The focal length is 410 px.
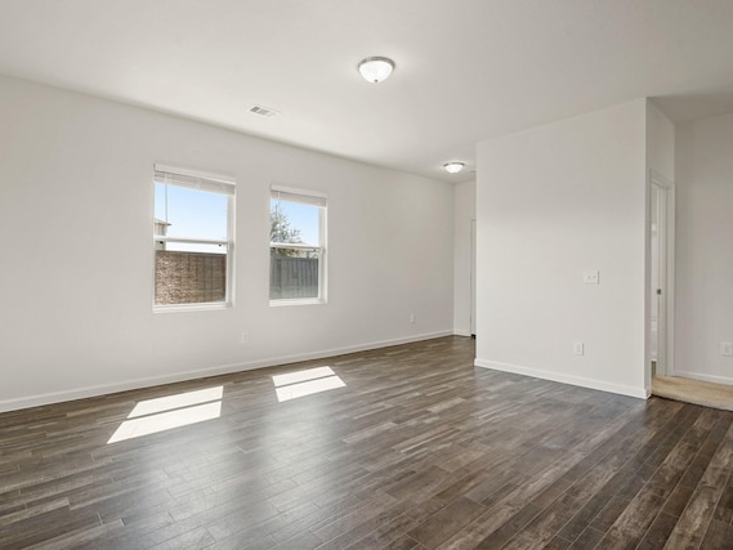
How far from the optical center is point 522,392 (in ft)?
13.3

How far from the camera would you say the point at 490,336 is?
507cm

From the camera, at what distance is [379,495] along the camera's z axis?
2.16 metres

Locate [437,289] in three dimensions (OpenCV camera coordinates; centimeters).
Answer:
(126, 25, 731)

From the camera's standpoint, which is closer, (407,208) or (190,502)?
(190,502)

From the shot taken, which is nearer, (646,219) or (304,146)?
(646,219)

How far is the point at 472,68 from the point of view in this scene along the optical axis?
327 centimetres

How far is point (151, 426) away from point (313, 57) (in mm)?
3067

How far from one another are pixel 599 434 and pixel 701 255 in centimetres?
269

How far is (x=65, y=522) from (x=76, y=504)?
0.51ft

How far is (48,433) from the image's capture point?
114 inches

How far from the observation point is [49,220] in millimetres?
3515

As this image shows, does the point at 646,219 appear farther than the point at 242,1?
Yes

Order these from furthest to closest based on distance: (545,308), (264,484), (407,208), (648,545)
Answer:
(407,208) > (545,308) > (264,484) > (648,545)

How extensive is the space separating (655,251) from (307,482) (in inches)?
177

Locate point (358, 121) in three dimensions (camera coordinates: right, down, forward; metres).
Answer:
(-0.09, -1.67, 4.42)

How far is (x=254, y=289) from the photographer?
489 cm

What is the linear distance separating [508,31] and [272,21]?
1565 millimetres

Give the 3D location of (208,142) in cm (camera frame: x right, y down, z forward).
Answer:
(-178, -148, 449)

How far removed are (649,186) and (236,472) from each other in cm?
429

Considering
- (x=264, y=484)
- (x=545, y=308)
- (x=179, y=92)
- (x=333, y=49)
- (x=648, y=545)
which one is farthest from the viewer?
(x=545, y=308)

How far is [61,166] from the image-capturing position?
3571mm

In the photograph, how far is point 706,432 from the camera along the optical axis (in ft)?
10.2
